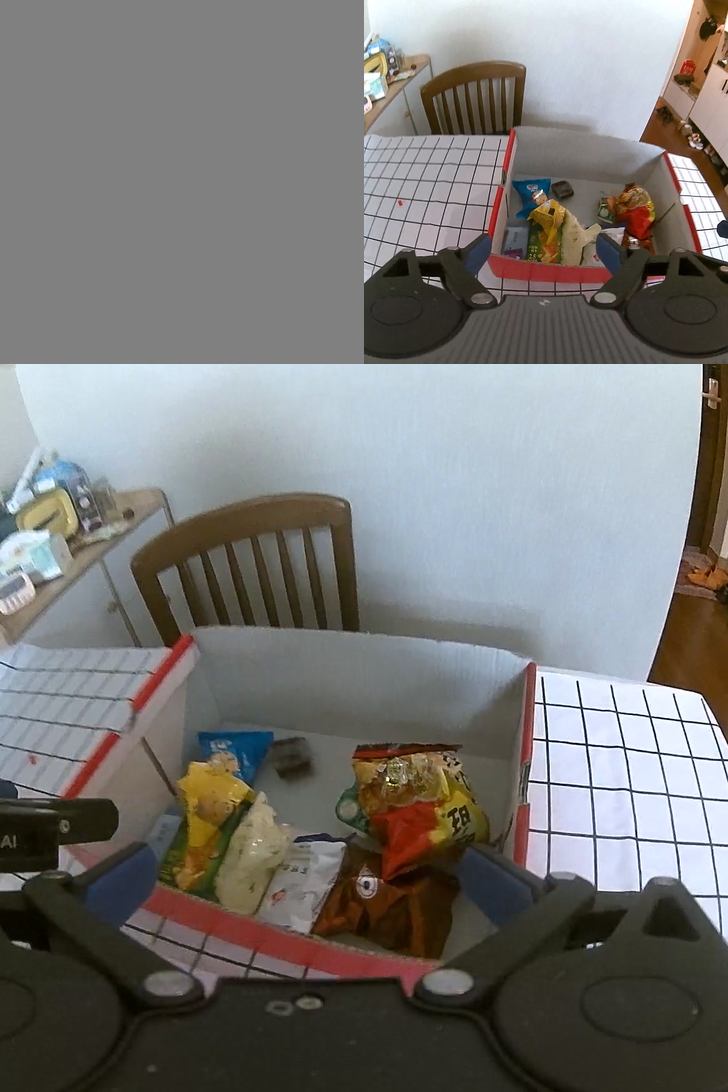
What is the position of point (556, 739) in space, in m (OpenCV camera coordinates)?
(0.175, 0.010, 0.404)

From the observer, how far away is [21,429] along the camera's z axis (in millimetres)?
799

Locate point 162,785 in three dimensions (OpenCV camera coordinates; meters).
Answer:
(-0.165, 0.048, 0.362)

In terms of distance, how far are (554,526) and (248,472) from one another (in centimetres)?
72.0

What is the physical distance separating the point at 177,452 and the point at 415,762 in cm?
105.3

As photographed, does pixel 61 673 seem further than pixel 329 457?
No

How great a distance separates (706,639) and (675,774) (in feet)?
6.35

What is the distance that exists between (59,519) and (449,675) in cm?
100.9

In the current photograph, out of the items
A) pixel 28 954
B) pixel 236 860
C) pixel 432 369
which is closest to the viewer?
pixel 28 954

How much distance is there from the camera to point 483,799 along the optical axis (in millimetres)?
365

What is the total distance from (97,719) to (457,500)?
87.1cm

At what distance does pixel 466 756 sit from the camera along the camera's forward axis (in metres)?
0.39

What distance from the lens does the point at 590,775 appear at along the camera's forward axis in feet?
1.22

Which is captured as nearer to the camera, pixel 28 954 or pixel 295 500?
pixel 28 954

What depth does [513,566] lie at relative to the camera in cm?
106.1

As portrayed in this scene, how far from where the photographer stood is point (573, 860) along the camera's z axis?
32.1 cm

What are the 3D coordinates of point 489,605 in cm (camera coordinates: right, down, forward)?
(32.6, -31.2, 115.0)

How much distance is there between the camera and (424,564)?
1.10 m

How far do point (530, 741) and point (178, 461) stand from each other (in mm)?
1092

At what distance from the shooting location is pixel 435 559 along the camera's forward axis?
108.5 centimetres

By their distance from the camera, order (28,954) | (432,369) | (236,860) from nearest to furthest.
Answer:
(28,954)
(236,860)
(432,369)

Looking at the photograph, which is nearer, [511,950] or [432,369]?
[511,950]

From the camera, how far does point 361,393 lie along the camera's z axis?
80.9cm
